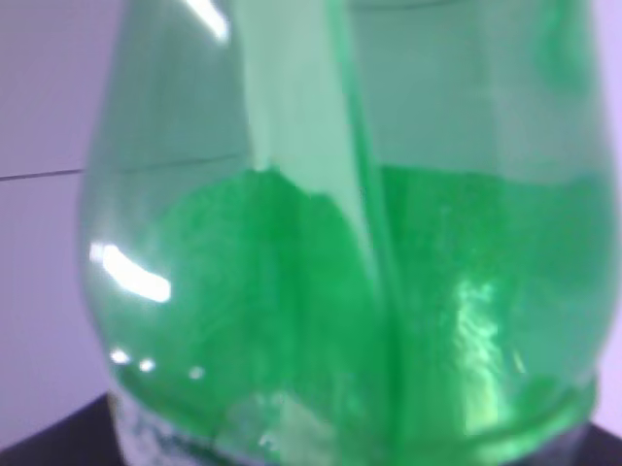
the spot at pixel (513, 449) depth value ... 0.067m.
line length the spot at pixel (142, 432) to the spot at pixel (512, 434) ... 0.054m.
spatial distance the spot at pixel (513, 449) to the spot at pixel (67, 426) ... 0.064m.
